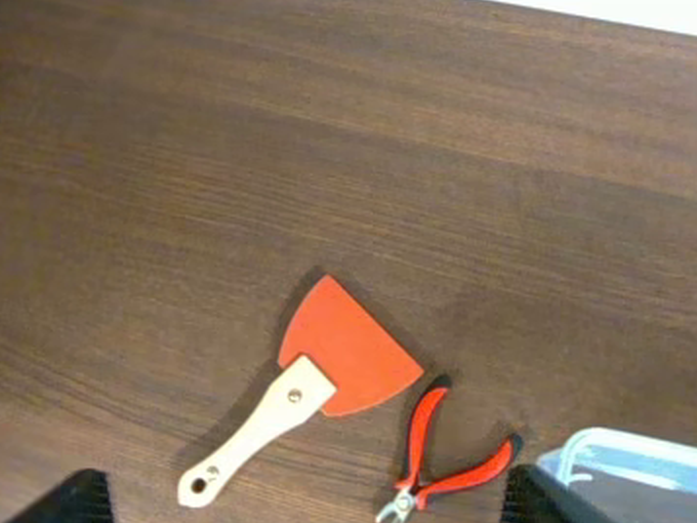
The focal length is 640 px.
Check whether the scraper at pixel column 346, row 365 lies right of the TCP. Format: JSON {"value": true}
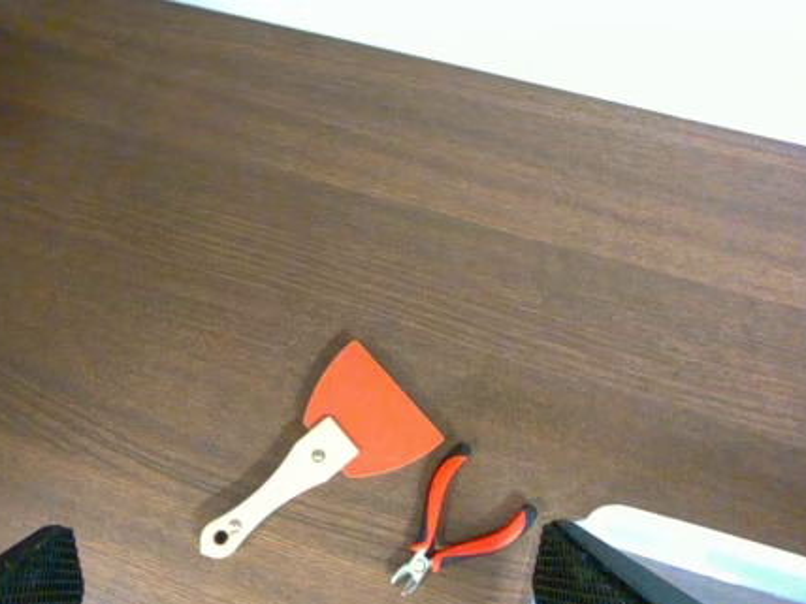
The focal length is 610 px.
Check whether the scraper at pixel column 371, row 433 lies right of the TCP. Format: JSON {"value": true}
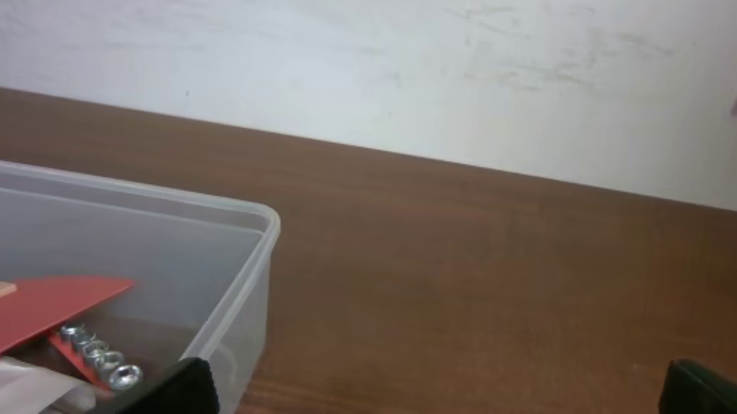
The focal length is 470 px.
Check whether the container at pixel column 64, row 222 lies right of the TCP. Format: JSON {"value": false}
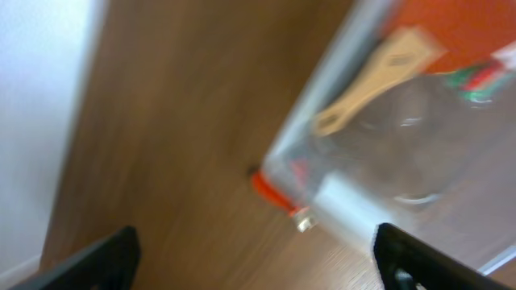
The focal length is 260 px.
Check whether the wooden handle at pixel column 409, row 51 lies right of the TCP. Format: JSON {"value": true}
